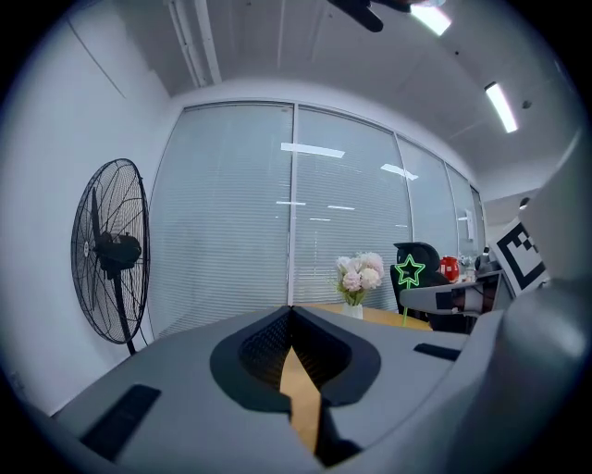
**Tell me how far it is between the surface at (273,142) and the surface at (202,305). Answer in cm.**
129.5 centimeters

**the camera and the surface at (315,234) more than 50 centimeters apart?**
yes

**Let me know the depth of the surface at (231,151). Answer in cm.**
91.0 centimeters

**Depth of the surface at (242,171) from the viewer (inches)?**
35.8 inches

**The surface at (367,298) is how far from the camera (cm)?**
96.1 centimeters

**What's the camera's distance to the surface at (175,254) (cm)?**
78.9 centimeters

